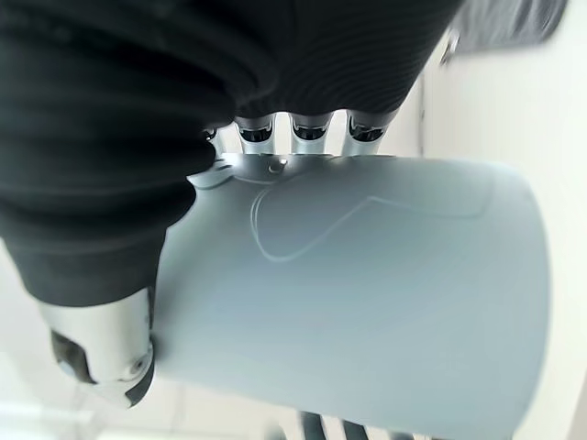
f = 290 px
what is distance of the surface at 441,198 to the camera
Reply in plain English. 91 millimeters or so.
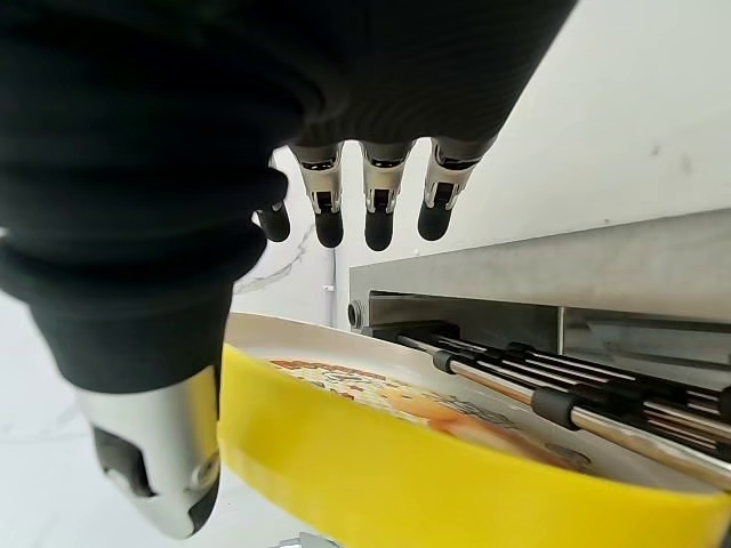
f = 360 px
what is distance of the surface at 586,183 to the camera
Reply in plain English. 153 millimeters or so.
